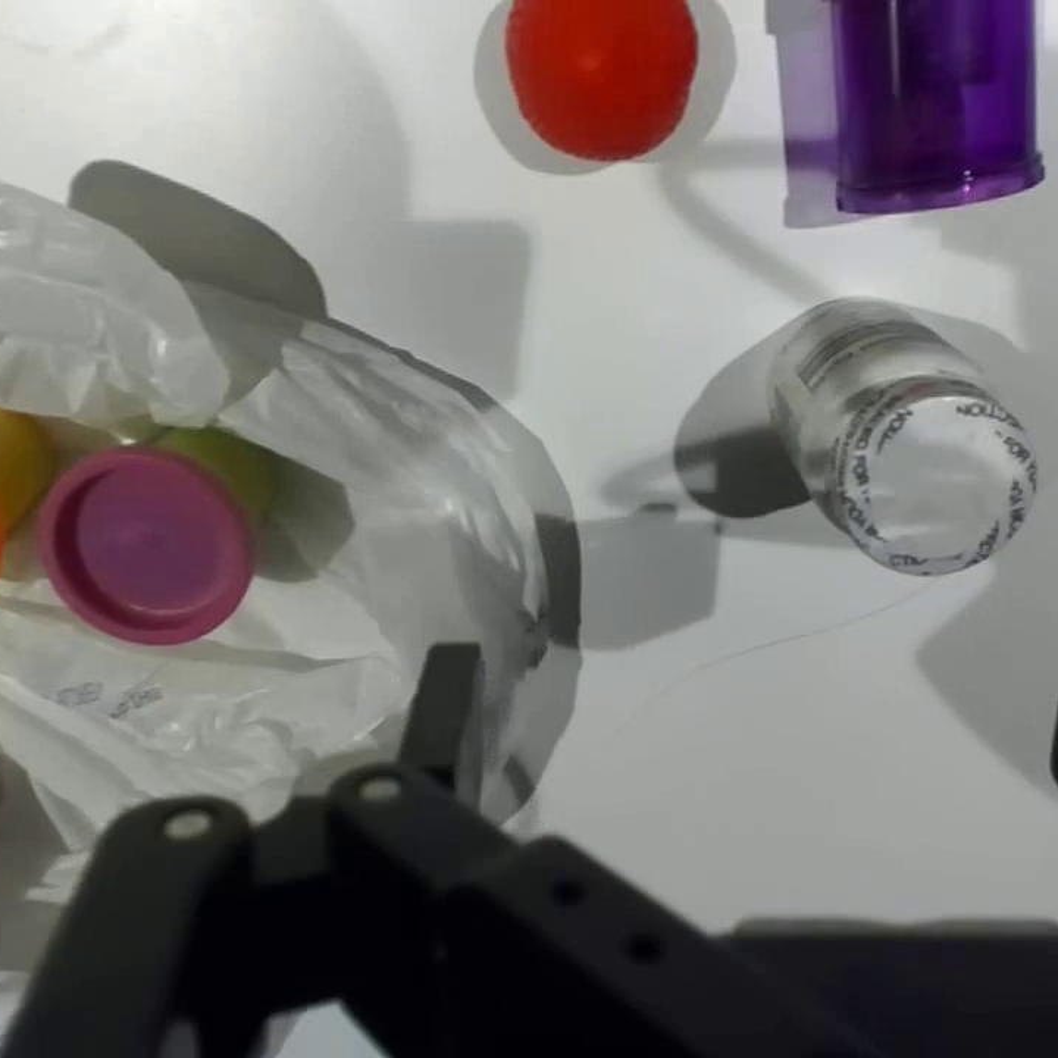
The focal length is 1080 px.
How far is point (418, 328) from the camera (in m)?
0.29
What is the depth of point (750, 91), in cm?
26.6
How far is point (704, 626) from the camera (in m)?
0.33
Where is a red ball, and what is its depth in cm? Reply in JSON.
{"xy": [601, 53], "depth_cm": 22.3}
